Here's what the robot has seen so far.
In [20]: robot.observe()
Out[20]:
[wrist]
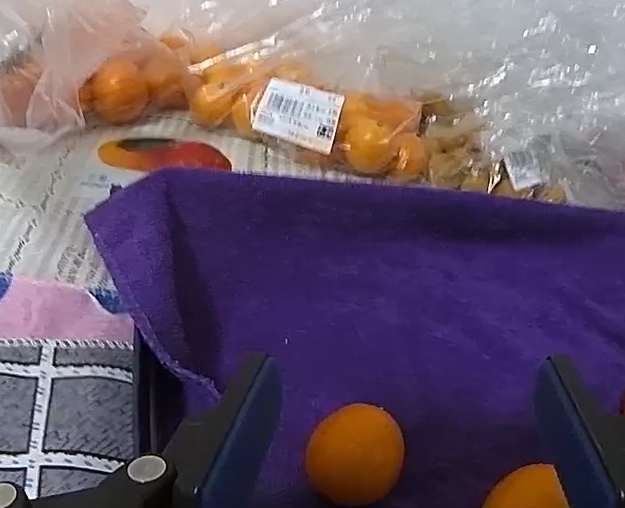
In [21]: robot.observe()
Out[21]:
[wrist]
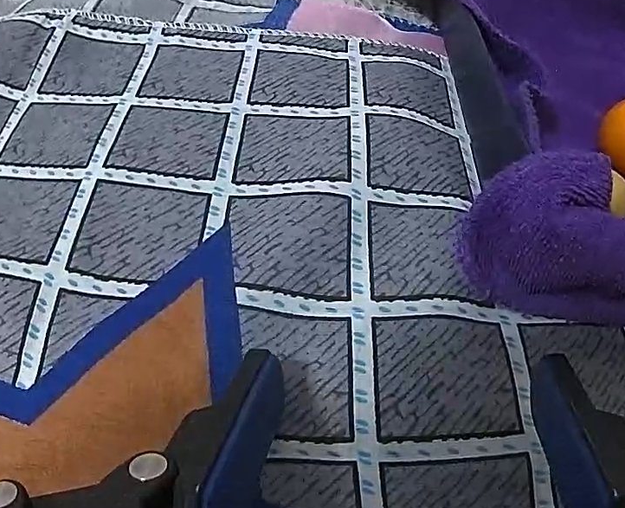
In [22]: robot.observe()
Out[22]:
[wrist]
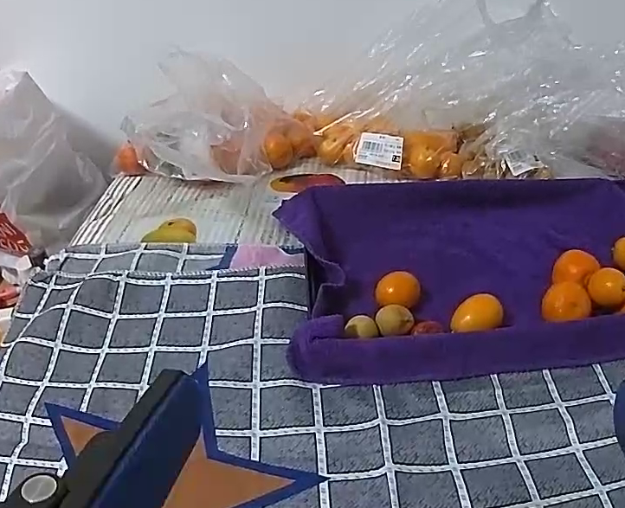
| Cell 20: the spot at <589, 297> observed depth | 28.4 centimetres |
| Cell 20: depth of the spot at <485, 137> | 34.3 centimetres |
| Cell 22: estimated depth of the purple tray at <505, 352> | 35.1 centimetres |
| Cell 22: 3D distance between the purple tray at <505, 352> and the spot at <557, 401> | 5.4 centimetres |
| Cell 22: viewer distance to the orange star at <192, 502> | 29.1 centimetres |
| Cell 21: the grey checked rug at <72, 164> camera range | 15.8 centimetres |
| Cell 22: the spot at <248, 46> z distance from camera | 63.3 centimetres |
